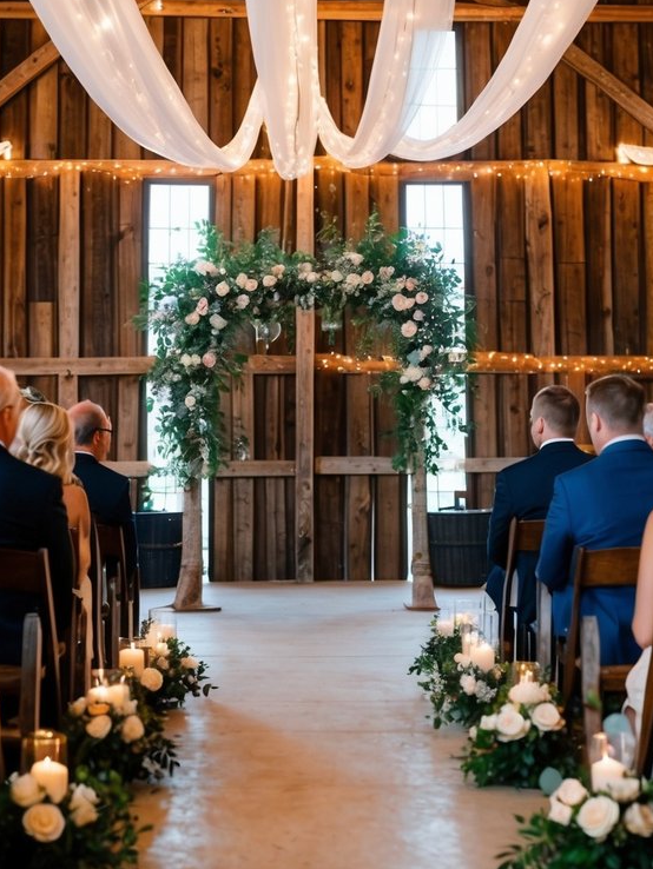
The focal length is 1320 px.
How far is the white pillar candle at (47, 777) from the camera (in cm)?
300.8
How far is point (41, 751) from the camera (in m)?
3.076
